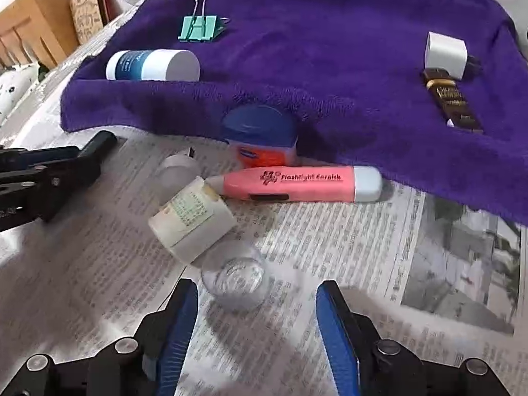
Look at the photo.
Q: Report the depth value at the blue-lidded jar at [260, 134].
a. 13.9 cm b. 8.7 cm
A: a
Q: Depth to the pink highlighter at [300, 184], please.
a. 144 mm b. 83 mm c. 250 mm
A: a
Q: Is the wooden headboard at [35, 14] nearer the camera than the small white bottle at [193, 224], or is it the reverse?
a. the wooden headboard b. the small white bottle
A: b
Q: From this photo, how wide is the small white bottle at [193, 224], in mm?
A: 32 mm
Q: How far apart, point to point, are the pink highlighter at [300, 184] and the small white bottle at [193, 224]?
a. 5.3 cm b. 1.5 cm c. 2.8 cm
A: a
